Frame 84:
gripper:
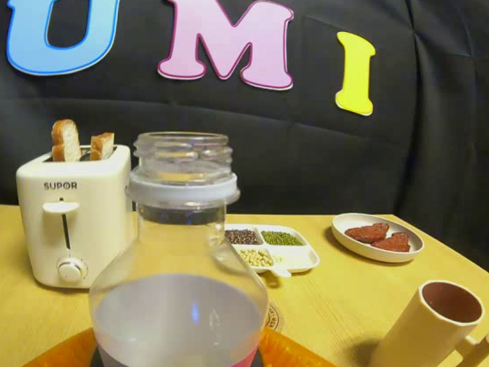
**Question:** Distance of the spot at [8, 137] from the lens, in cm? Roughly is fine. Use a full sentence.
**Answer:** The camera sees the spot at [8, 137] at a depth of 47 cm.

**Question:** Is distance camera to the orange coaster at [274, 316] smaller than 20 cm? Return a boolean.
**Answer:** false

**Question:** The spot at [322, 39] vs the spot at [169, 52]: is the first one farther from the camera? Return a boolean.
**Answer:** true

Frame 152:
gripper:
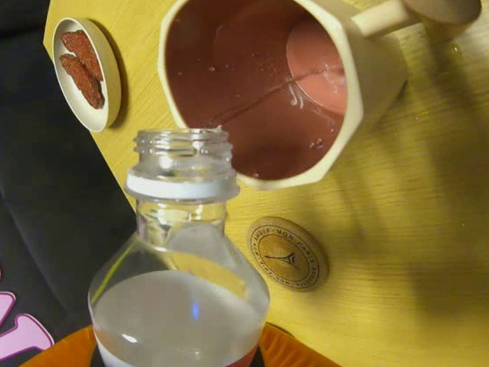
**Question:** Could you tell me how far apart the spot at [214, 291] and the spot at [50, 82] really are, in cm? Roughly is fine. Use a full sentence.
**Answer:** Between the spot at [214, 291] and the spot at [50, 82], the distance is 83 cm.

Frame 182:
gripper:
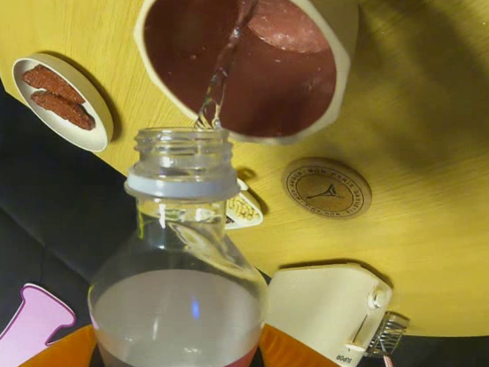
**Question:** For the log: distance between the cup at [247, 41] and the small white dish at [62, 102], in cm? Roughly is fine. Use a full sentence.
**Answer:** The distance from the cup at [247, 41] to the small white dish at [62, 102] is 33 cm.

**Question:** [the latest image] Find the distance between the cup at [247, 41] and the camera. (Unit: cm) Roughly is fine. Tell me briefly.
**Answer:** The depth of the cup at [247, 41] is 17 cm.

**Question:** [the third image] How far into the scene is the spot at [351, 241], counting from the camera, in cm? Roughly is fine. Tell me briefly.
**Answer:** The depth of the spot at [351, 241] is 38 cm.

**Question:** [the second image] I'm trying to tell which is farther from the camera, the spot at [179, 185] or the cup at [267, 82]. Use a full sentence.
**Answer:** Depth comparison of the spot at [179, 185] and the cup at [267, 82]: the farther is the cup at [267, 82].

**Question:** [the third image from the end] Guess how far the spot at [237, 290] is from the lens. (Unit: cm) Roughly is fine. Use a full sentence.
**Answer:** The estimated depth of the spot at [237, 290] from the camera is 8 cm.

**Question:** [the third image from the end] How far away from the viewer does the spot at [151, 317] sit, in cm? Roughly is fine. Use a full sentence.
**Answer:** Measured from the camera, the spot at [151, 317] is 7 cm away.

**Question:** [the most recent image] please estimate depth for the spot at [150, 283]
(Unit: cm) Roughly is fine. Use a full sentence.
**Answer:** The range from the camera to the spot at [150, 283] is 8 cm.

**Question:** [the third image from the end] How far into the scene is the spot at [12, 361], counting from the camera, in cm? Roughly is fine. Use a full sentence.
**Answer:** The picture puts the spot at [12, 361] at a depth of 13 cm.

